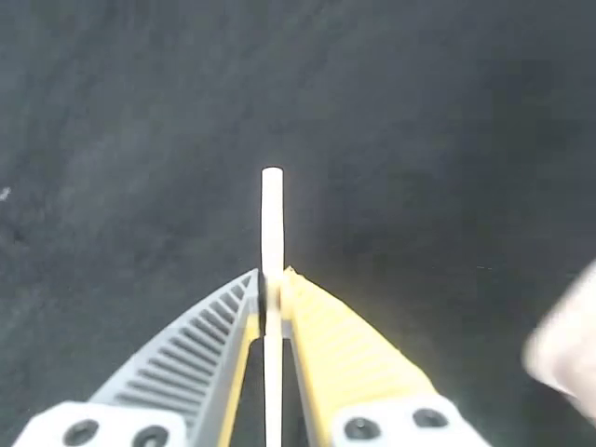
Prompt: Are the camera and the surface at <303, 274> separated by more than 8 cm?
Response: yes

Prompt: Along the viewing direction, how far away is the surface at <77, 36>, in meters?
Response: Estimated at 0.144 m.

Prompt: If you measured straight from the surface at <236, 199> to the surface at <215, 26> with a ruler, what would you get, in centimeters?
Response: 6.3 cm

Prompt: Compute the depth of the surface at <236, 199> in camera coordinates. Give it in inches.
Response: The camera is 6.6 in from the surface at <236, 199>.

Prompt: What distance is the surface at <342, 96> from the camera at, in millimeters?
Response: 162 mm, roughly.

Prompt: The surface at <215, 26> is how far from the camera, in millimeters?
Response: It's roughly 148 mm from the lens.

